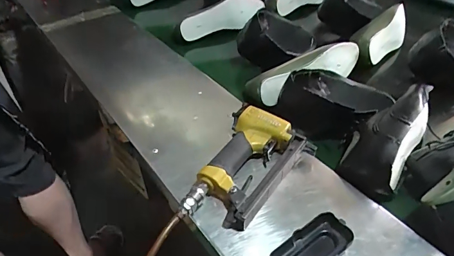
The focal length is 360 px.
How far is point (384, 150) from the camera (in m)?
0.568
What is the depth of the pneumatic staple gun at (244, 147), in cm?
54.5
